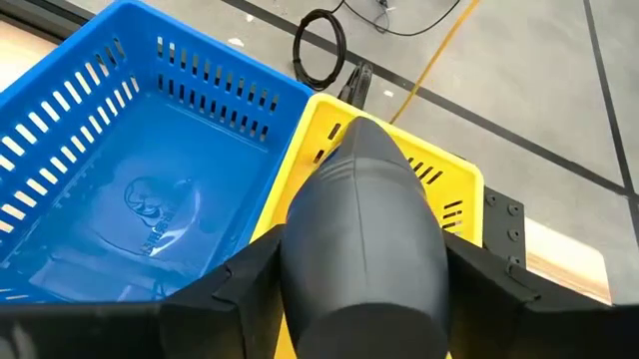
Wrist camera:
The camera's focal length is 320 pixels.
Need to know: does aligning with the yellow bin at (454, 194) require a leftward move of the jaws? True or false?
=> false
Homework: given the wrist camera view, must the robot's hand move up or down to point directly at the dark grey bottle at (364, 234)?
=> up
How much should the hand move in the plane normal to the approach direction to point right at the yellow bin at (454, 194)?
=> right: 72 mm; down: 22 mm
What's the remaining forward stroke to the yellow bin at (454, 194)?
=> 89 mm
